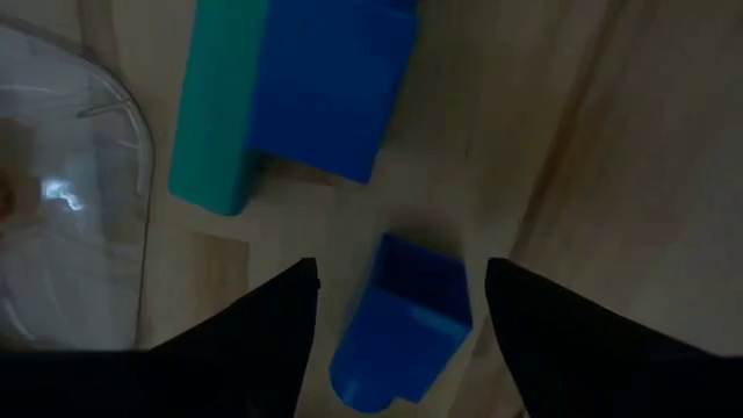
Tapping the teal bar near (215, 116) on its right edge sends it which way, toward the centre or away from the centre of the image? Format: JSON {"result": "away from the centre"}
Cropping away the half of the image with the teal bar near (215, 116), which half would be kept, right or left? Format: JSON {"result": "right"}
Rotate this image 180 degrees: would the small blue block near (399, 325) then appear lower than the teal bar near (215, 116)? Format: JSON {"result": "no"}
